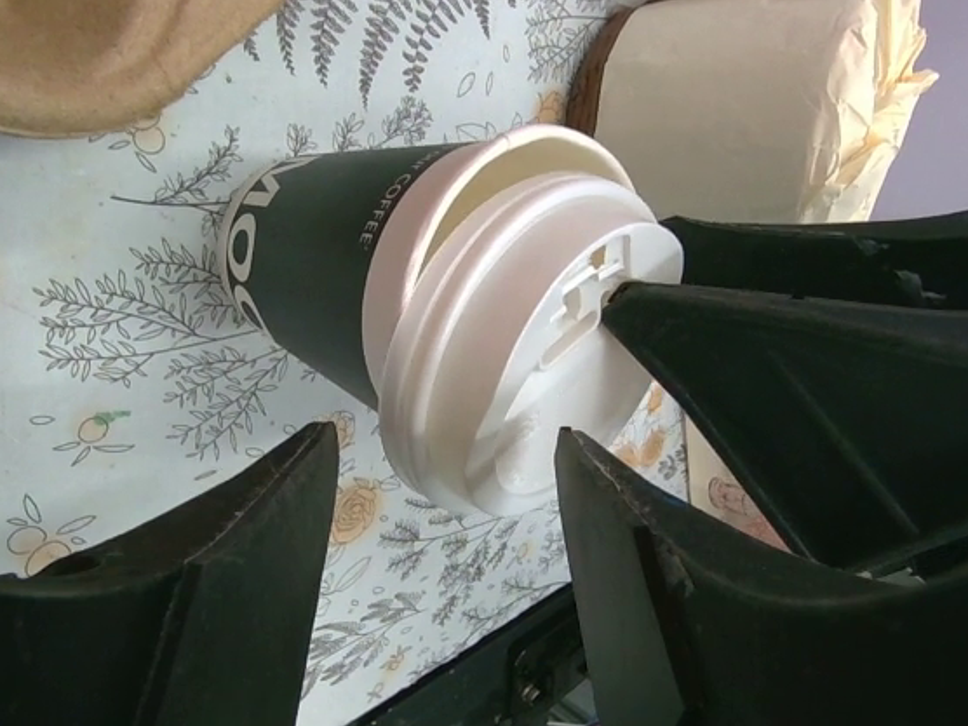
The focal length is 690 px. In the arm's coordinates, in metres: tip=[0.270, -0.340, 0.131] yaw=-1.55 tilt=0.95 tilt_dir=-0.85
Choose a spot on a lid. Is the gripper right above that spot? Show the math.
Lid: at (504, 356)
Spot straight below the gripper: (446, 443)
Error right in the image ~ 0.003 m
Error up in the image ~ 0.022 m
Image right, in the arm's axes = (cos(yaw), sin(yaw)) = (cos(-1.55), sin(-1.55)) = (0.021, -1.000)
Image up, in the arm's axes = (-sin(yaw), cos(yaw)) = (1.000, 0.021)
Move = error right * image right + error up * image up = 0.003 * (0.021, -1.000) + 0.022 * (1.000, 0.021) = (0.022, -0.003) m
Goal = tip + move = (0.270, -0.340) + (0.022, -0.003) = (0.292, -0.343) m
Distance to move = sqrt(0.022**2 + (-0.003)**2) = 0.022 m
Lined up (within 0.02 m)? 0.022 >= 0.02, so no
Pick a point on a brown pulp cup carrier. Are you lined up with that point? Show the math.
Brown pulp cup carrier: at (61, 37)
Spot straight below the gripper: (446, 443)
Error right in the image ~ -0.045 m
Error up in the image ~ 0.082 m
Image right, in the arm's axes = (cos(yaw), sin(yaw)) = (cos(-1.55), sin(-1.55)) = (0.021, -1.000)
Image up, in the arm's axes = (-sin(yaw), cos(yaw)) = (1.000, 0.021)
Move = error right * image right + error up * image up = -0.045 * (0.021, -1.000) + 0.082 * (1.000, 0.021) = (0.081, 0.047) m
Goal = tip + move = (0.270, -0.340) + (0.081, 0.047) = (0.351, -0.293) m
Distance to move = sqrt(0.081**2 + 0.047**2) = 0.094 m
Lined up (within 0.02 m)? 0.094 >= 0.02, so no
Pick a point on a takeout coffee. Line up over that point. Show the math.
Takeout coffee: at (441, 277)
Spot straight below the gripper: (446, 443)
Error right in the image ~ 0.002 m
Error up in the image ~ 0.036 m
Image right, in the arm's axes = (cos(yaw), sin(yaw)) = (cos(-1.55), sin(-1.55)) = (0.021, -1.000)
Image up, in the arm's axes = (-sin(yaw), cos(yaw)) = (1.000, 0.021)
Move = error right * image right + error up * image up = 0.002 * (0.021, -1.000) + 0.036 * (1.000, 0.021) = (0.036, -0.001) m
Goal = tip + move = (0.270, -0.340) + (0.036, -0.001) = (0.306, -0.341) m
Distance to move = sqrt(0.036**2 + (-0.001)**2) = 0.036 m
Lined up before the move (within 0.02 m)? 0.036 >= 0.02, so no
